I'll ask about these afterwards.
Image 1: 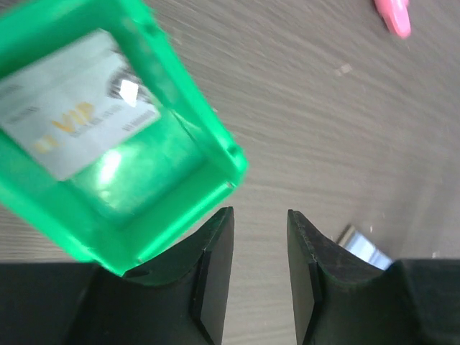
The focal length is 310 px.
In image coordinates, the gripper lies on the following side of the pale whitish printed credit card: right.
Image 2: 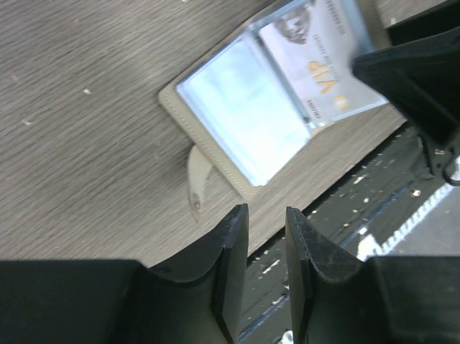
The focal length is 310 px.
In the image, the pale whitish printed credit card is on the right.
